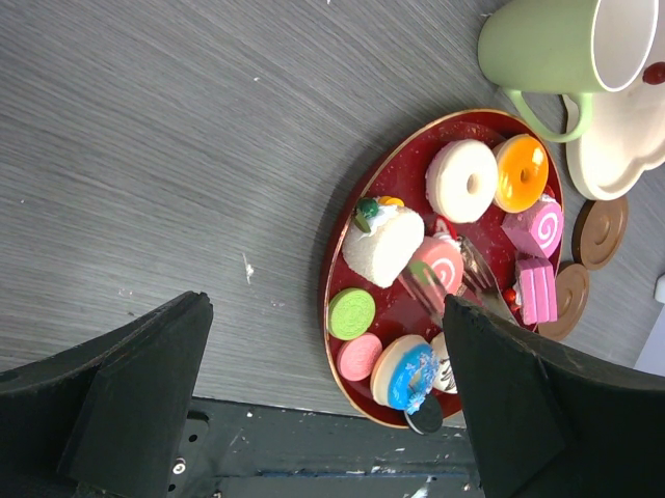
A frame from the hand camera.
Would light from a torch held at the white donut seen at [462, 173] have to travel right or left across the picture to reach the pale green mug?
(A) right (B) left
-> (A)
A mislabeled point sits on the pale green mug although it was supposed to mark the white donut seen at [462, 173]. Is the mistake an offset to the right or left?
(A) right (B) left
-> (A)
